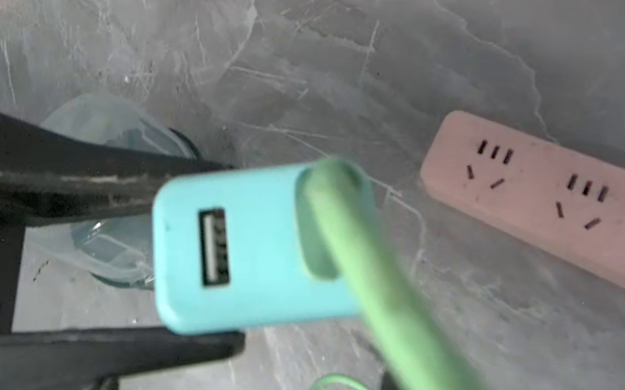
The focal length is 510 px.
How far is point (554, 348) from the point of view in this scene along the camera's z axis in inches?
10.80

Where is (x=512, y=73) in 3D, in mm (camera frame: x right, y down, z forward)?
(115, -69, 318)

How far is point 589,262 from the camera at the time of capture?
261 mm

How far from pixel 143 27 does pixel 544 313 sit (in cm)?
34.2

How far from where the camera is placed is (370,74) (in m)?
0.342

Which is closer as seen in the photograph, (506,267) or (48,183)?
(48,183)

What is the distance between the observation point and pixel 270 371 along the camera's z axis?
0.998ft

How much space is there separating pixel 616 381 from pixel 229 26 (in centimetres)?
30.4

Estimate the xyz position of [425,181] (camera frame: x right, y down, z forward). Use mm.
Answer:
(57, -9, 286)

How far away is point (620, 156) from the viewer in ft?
0.953

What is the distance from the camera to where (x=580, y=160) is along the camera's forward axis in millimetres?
268

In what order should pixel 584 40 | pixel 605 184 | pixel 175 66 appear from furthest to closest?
pixel 175 66
pixel 584 40
pixel 605 184

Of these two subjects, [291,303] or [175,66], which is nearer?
[291,303]

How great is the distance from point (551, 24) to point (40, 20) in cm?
43.4

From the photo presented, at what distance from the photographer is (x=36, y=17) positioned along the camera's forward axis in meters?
0.461

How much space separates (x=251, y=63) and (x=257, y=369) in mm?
193

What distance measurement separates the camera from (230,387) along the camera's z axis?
0.307 meters

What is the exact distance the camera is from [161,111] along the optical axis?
38.0cm

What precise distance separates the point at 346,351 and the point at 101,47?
30.9 centimetres

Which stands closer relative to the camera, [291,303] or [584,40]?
[291,303]

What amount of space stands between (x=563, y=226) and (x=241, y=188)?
21.5cm

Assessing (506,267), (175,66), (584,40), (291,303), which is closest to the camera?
(291,303)

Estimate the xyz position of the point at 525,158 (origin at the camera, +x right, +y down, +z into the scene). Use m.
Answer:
(0.103, -0.019, 0.275)
